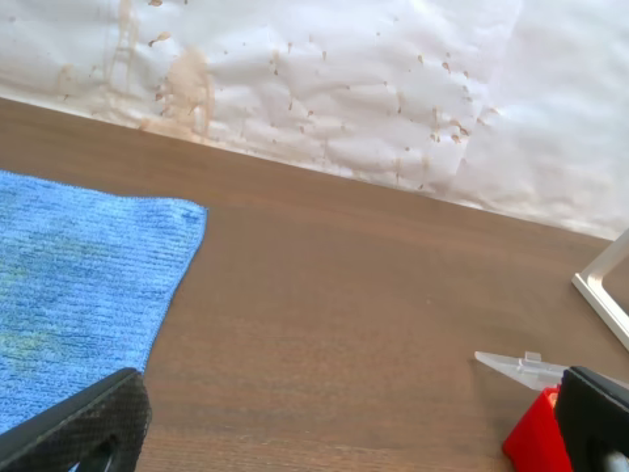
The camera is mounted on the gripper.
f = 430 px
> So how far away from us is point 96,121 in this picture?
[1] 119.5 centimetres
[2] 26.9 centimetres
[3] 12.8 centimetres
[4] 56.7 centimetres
4
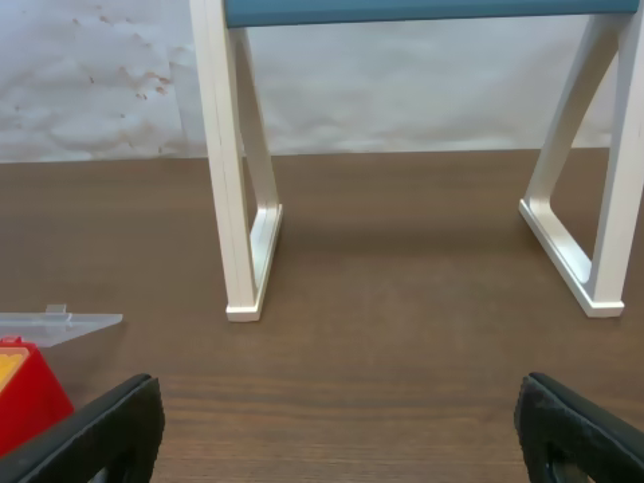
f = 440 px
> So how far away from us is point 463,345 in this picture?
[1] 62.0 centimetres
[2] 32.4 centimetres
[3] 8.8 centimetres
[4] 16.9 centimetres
2
